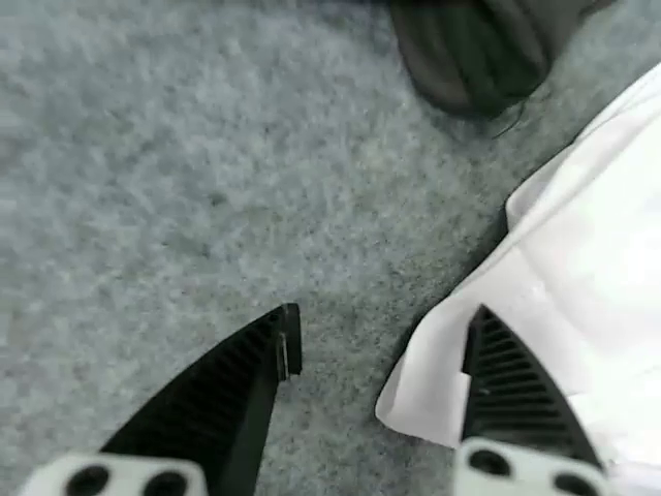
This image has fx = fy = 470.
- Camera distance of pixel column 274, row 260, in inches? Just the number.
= 5.2
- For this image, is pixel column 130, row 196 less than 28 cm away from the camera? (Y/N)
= Y
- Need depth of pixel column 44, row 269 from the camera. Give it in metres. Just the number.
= 0.122
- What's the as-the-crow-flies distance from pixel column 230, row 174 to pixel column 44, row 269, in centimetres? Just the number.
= 5.3
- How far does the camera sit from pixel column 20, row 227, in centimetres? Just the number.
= 11.7
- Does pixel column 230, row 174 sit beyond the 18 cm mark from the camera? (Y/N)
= N
